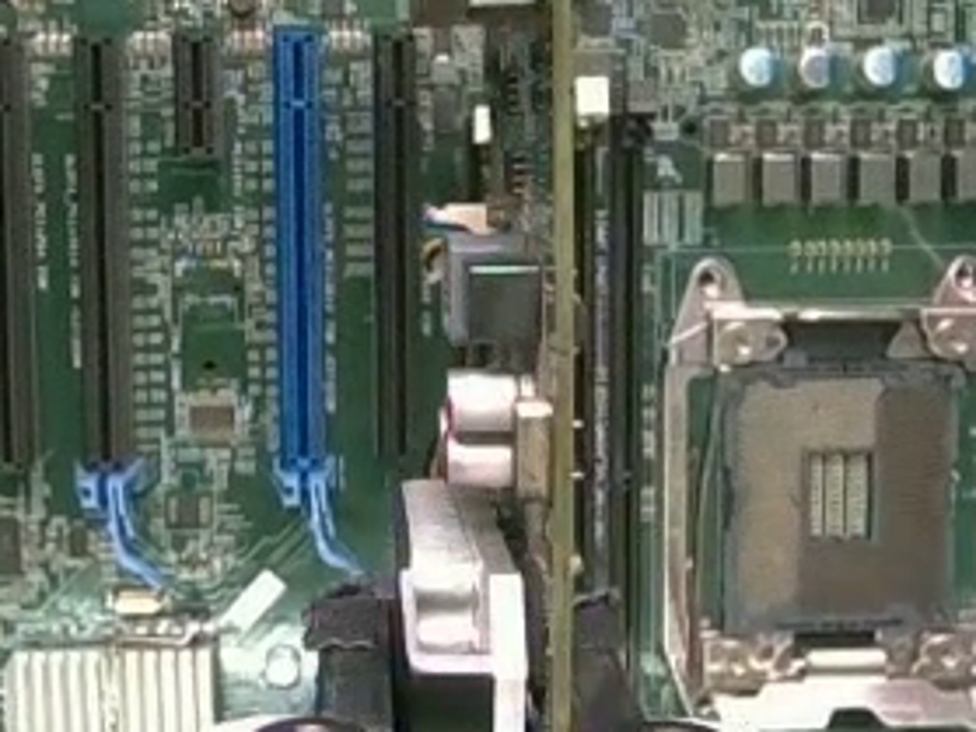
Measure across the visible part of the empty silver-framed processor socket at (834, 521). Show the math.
Real size: about 8.6 cm
Endpoints: (834, 306), (834, 709)
Size in the image = 709 - 306 = 403 px
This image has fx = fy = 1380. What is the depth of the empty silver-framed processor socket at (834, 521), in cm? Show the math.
Depth = focal length * real size / size in the image = 1380 * 8.6 / 403 = 29.4 cm
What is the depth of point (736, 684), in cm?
29.5
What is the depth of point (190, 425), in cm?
29.3
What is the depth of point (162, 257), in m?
0.291
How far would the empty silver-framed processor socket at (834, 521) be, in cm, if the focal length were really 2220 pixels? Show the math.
Depth = focal length * real size / size in the image = 2220 * 8.6 / 403 = 47.4 cm
